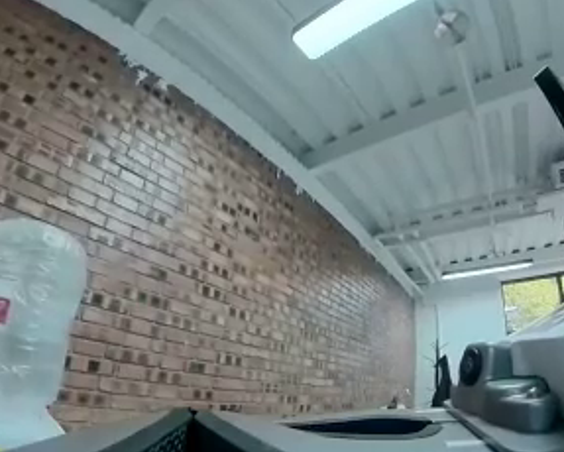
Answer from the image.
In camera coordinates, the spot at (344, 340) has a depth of 2.3 meters.
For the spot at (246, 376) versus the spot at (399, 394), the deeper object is the spot at (399, 394).
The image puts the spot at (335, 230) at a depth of 2.6 meters.
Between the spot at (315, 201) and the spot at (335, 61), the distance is 1.0 meters.
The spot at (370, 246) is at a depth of 3.2 meters.
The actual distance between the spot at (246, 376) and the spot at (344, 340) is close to 1.2 meters.
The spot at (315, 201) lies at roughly 2.4 meters from the camera.
